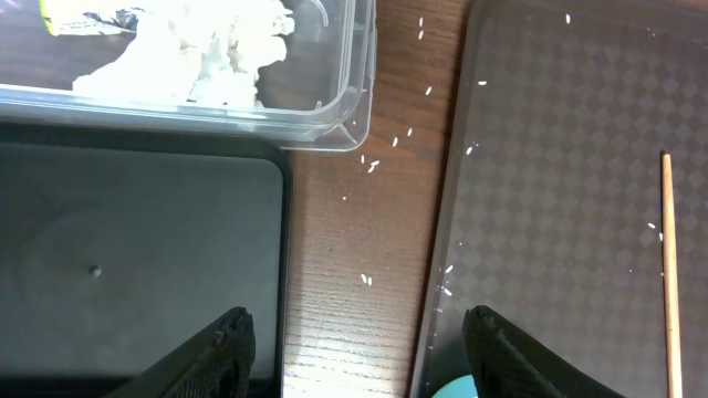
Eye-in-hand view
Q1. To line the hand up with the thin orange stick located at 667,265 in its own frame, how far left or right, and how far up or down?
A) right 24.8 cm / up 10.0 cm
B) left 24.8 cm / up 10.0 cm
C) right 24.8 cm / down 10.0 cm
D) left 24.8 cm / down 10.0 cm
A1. C

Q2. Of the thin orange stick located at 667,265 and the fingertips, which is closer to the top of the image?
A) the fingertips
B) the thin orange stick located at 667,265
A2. B

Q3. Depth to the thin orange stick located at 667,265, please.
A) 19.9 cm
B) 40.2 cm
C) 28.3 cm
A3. C

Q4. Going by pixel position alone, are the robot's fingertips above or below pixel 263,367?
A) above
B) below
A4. A

